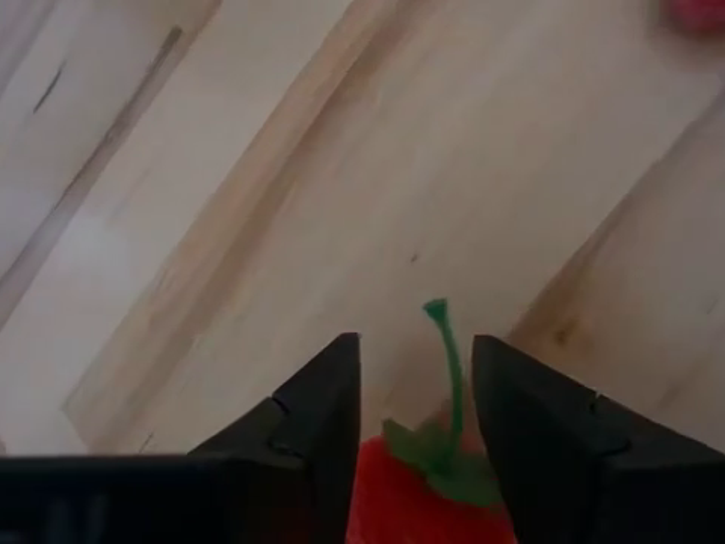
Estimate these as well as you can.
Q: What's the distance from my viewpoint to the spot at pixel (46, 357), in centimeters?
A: It's 17.5 centimeters away.
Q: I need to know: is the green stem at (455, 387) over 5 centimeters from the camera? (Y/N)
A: Y
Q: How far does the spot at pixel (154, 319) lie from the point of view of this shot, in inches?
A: About 6.2 inches from the camera.
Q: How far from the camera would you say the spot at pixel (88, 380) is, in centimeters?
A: The camera is 16.6 centimeters from the spot at pixel (88, 380).
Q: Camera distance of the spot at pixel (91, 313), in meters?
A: About 0.168 meters.
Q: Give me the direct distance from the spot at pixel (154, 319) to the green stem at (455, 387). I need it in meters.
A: It's about 0.098 meters.
